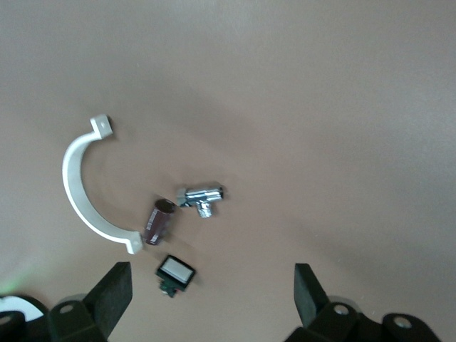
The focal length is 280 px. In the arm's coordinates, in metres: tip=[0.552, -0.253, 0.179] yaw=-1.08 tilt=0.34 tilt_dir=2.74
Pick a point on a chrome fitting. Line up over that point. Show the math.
Chrome fitting: pixel (201, 199)
Spot straight below the gripper: (262, 181)
Offset right in the image ≈ -0.072 m
Offset up in the image ≈ -0.024 m
Image right, in the arm's axes = (cos(yaw), sin(yaw)) = (cos(-1.08), sin(-1.08)) = (0.471, -0.882)
Image up, in the arm's axes = (-sin(yaw), cos(yaw)) = (0.882, 0.471)
Move = offset right · image right + offset up · image up = -0.072 · (0.471, -0.882) + (-0.024) · (0.882, 0.471) = (-0.055, 0.052) m
Target = tip + move = (0.552, -0.253) + (-0.055, 0.052) = (0.497, -0.201) m
Length of the move = √((-0.055)² + 0.052²) = 0.076 m
Lined up before the move (within 0.02 m)? 0.076 ≥ 0.02, so no
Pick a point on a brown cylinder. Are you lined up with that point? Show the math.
Brown cylinder: pixel (159, 221)
Spot straight below the gripper: (262, 181)
Offset right in the image ≈ -0.129 m
Offset up in the image ≈ -0.057 m
Image right, in the arm's axes = (cos(yaw), sin(yaw)) = (cos(-1.08), sin(-1.08)) = (0.471, -0.882)
Image up, in the arm's axes = (-sin(yaw), cos(yaw)) = (0.882, 0.471)
Move = offset right · image right + offset up · image up = -0.129 · (0.471, -0.882) + (-0.057) · (0.882, 0.471) = (-0.111, 0.087) m
Target = tip + move = (0.552, -0.253) + (-0.111, 0.087) = (0.441, -0.166) m
Length of the move = √((-0.111)² + 0.087²) = 0.141 m
Lined up (within 0.02 m)? 0.141 ≥ 0.02, so no
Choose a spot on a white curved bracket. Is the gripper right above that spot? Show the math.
White curved bracket: pixel (78, 192)
Spot straight below the gripper: (262, 181)
Offset right in the image ≈ -0.272 m
Offset up in the image ≈ -0.036 m
Image right, in the arm's axes = (cos(yaw), sin(yaw)) = (cos(-1.08), sin(-1.08)) = (0.471, -0.882)
Image up, in the arm's axes = (-sin(yaw), cos(yaw)) = (0.882, 0.471)
Move = offset right · image right + offset up · image up = -0.272 · (0.471, -0.882) + (-0.036) · (0.882, 0.471) = (-0.160, 0.223) m
Target = tip + move = (0.552, -0.253) + (-0.160, 0.223) = (0.392, -0.030) m
Length of the move = √((-0.160)² + 0.223²) = 0.274 m
Lined up (within 0.02 m)? 0.274 ≥ 0.02, so no
